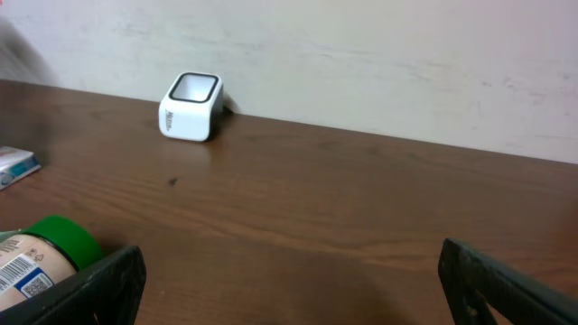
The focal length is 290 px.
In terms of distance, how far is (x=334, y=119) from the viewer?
2.004 ft

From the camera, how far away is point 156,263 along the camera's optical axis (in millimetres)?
286

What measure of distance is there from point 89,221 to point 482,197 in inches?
20.84

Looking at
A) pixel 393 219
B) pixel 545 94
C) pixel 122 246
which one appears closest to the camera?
pixel 122 246

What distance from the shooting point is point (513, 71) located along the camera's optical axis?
517 mm

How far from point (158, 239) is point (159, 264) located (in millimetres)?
34

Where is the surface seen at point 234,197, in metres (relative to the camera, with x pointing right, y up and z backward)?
(-0.068, -0.047, -0.385)

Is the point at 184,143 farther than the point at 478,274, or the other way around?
the point at 184,143

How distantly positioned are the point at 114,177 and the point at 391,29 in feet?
1.658

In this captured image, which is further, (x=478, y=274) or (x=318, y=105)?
(x=318, y=105)

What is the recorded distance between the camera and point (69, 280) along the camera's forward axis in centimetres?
7.1

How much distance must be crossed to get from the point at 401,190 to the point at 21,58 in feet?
2.773

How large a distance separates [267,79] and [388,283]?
439 mm

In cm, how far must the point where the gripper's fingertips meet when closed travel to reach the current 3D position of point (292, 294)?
19.7

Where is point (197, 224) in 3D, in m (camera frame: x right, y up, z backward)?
(-0.102, -0.072, -0.336)

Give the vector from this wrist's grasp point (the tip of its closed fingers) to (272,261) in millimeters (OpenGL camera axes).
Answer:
(-14, -68, -206)

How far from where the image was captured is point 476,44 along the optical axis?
505 millimetres

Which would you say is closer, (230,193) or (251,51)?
(230,193)

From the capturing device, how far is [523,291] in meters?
0.063

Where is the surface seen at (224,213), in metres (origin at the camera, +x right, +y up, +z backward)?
(-0.075, -0.064, -0.357)

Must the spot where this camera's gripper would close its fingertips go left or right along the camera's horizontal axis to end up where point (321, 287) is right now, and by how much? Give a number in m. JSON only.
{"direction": "right", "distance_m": 0.033}

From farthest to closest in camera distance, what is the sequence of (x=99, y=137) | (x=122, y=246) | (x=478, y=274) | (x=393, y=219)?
(x=99, y=137), (x=393, y=219), (x=122, y=246), (x=478, y=274)

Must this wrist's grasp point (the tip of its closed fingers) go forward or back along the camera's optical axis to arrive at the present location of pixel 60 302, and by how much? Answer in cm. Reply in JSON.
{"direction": "back", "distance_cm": 3.3}

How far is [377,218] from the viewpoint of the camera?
1.226 feet

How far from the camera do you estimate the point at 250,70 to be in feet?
1.930

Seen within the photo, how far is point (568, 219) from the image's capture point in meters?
0.411

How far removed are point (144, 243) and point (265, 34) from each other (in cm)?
42.1
